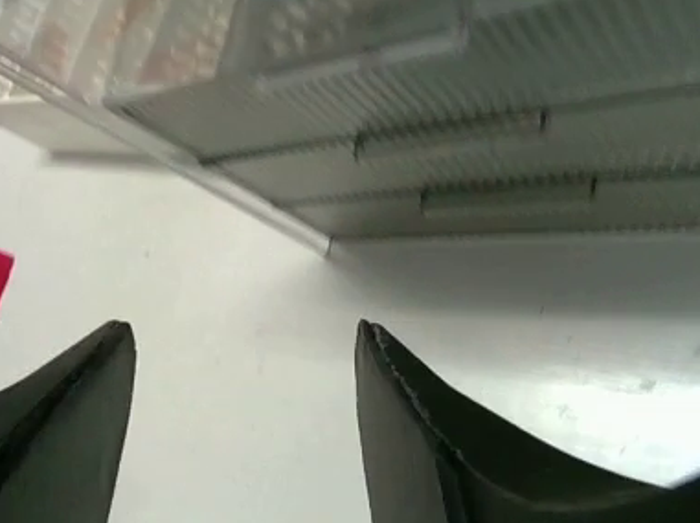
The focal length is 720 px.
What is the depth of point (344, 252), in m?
0.39
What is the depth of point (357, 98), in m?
0.23
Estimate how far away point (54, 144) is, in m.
0.59
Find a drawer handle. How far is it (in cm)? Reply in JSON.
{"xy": [406, 142], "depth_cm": 25.3}
